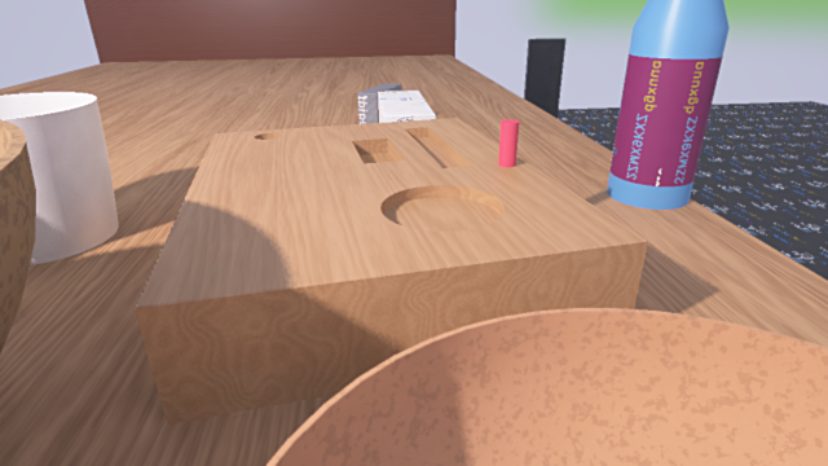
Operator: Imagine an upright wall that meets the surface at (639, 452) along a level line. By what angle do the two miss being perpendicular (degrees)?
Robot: 47
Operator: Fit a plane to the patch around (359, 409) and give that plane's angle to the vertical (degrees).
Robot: 3
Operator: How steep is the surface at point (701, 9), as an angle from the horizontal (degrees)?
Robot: 67
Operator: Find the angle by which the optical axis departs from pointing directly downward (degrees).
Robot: 65
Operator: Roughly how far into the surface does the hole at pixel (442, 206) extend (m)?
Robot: 0.006
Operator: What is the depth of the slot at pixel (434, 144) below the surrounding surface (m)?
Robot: 0.007
